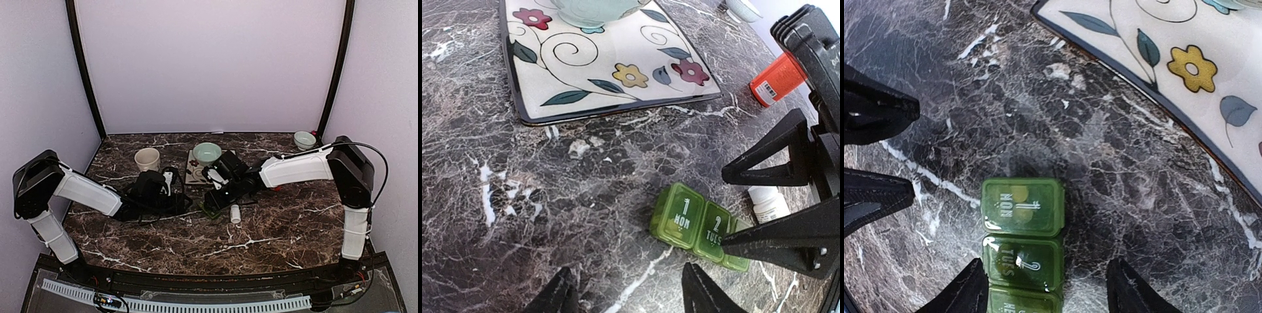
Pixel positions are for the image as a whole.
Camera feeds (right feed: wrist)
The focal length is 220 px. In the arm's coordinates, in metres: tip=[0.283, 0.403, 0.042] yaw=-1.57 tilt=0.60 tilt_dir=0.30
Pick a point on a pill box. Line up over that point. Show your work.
Pill box: pixel (1022, 241)
Going straight down, the gripper lands at: (1049, 267)
Error right in the picture ~ -0.013 m
Error up in the picture ~ 0.013 m
Picture right, in the arm's axes = (cos(yaw), sin(yaw)) = (cos(-1.57), sin(-1.57)) = (0.001, -1.000)
Picture up, in the arm's axes = (-sin(yaw), cos(yaw)) = (1.000, 0.001)
Move = error right * picture right + error up * picture up = -0.013 * (0.001, -1.000) + 0.013 * (1.000, 0.001) = (0.013, 0.013) m
New position = tip + move = (0.283, 0.403) + (0.013, 0.013) = (0.296, 0.416) m
Distance to move = sqrt(0.013**2 + 0.013**2) = 0.018 m
Already lined up (within 0.02 m)? 0.018 < 0.02, so yes
